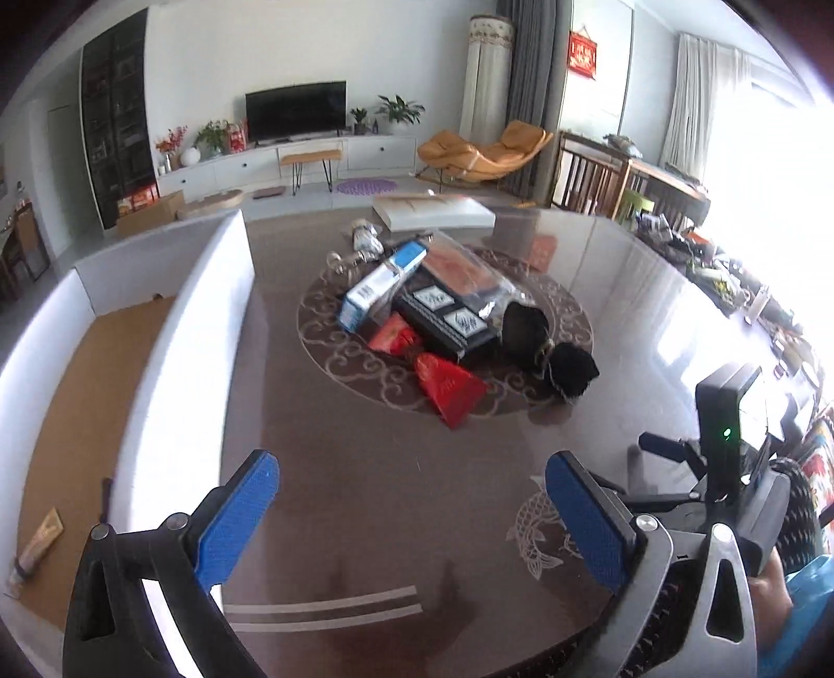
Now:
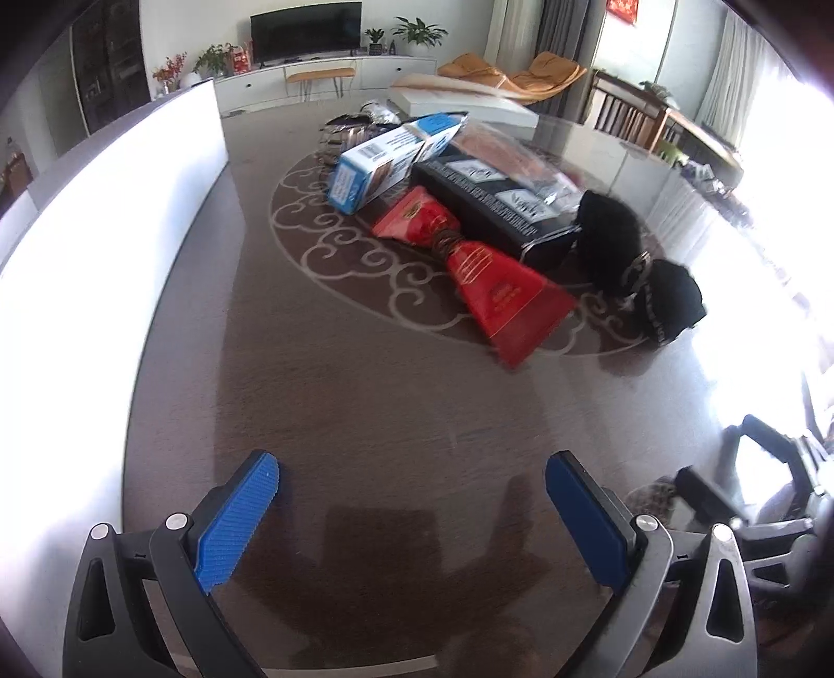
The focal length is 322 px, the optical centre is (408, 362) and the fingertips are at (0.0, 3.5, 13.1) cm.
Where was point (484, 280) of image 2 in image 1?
[435, 378]
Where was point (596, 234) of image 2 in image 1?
[514, 333]
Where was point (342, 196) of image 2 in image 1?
[347, 322]
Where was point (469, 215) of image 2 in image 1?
[427, 334]
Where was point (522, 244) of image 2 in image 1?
[458, 353]
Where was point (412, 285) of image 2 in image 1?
[394, 381]
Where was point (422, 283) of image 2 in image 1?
[400, 380]
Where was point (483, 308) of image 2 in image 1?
[435, 394]
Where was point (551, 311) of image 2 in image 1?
[473, 395]
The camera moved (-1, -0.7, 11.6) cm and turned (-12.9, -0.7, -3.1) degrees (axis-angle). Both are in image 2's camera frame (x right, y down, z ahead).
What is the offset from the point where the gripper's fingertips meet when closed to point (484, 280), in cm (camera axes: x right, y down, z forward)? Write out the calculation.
Match in image 1: (435, 378)
Lens distortion: small
Without the rotation = (435, 378) rotated by (12.9, 0.7, 3.1) degrees = (440, 306)
Shift in x = 440 - 484 = -44 px
Pixels from centre = 440 - 408 = 32 px
Depth = (focal length · move right - pixels from centre · move ahead) / shift = (322 · (-1) - 32 · 11.6) / (-44) = (-322 - 371.2) / (-44) = -693.2 / (-44) = 15.8 cm
Right of the camera ≈ 3.9 cm
Down from the camera ≈ -4.2 cm
Offset = (right, down, depth) - fingertips = (3.9, -4.2, 15.8) - (0.0, 3.5, 13.1) = (3.9, -7.7, 2.7) cm
Is that point where the fingertips would close? no
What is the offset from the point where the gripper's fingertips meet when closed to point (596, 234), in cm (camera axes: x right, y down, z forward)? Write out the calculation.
Match in image 1: (514, 333)
Lens distortion: too large to triangulate
Estimated depth ≈ 16.6 cm
Right of the camera ≈ 11.8 cm
Down from the camera ≈ -8.0 cm
Offset = (right, down, depth) - fingertips = (11.8, -8.0, 16.6) - (0.0, 3.5, 13.1) = (11.8, -11.5, 3.5) cm
Is that point where the fingertips would close? no
